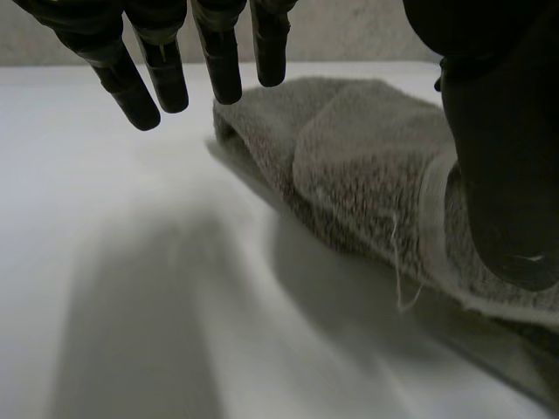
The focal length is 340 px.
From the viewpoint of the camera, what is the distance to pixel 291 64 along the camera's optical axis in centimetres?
76.3

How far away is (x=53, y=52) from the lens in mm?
606

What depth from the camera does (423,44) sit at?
0.896 m

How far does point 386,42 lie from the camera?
850 mm

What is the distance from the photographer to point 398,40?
862 mm

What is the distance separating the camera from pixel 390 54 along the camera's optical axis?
0.874 metres

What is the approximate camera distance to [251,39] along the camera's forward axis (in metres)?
0.721

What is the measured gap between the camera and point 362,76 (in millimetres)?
762

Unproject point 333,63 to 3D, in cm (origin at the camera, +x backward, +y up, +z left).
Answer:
(-81.2, 35.5, -12.6)

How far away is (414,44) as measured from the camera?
88.3cm
